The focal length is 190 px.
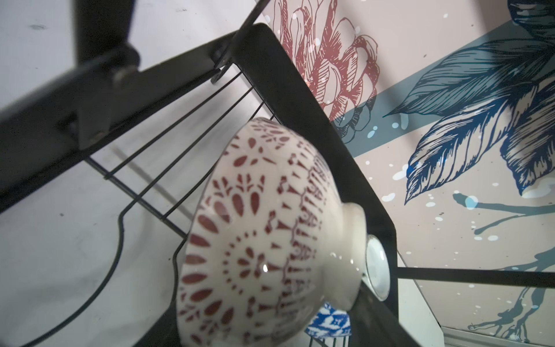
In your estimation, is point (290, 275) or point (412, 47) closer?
point (290, 275)

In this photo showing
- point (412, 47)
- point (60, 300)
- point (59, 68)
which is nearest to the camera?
point (60, 300)

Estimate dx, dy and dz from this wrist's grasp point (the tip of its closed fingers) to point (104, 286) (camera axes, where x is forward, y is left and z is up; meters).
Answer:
(0.016, 0.096, -0.011)

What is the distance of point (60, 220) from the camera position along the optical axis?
106 millimetres

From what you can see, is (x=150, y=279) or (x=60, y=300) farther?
(x=150, y=279)

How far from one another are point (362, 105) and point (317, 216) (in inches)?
13.46

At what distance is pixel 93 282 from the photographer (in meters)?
0.11

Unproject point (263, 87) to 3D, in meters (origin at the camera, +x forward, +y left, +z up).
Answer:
(0.206, 0.014, 0.082)

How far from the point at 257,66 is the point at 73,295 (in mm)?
202

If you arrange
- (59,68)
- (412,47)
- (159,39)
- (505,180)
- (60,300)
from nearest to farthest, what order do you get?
(60,300) → (59,68) → (159,39) → (412,47) → (505,180)

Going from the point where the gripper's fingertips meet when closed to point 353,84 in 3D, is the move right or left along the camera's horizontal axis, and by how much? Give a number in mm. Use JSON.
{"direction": "right", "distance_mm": 136}

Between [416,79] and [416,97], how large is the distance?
0.03 m

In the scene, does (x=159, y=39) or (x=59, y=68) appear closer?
(x=59, y=68)

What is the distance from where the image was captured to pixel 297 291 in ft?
0.21

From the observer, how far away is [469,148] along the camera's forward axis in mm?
319

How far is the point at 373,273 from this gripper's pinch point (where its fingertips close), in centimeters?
11.1

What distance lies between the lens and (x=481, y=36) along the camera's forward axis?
0.25 meters

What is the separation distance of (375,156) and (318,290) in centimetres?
37.5

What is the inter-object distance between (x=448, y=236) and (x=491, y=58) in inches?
12.62

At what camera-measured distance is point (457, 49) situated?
268 mm

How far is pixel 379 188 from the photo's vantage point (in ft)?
1.39

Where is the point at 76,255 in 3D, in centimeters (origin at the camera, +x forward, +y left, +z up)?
(10.7, 10.9, -4.4)

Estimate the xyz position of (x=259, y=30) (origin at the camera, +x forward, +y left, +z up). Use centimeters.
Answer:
(16.5, 1.5, 11.1)

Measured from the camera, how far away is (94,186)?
4.69 inches

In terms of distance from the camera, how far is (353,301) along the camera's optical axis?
75mm

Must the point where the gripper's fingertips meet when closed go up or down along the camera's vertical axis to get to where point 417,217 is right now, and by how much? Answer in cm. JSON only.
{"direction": "down", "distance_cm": 4.4}

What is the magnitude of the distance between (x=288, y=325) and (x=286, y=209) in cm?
3.8
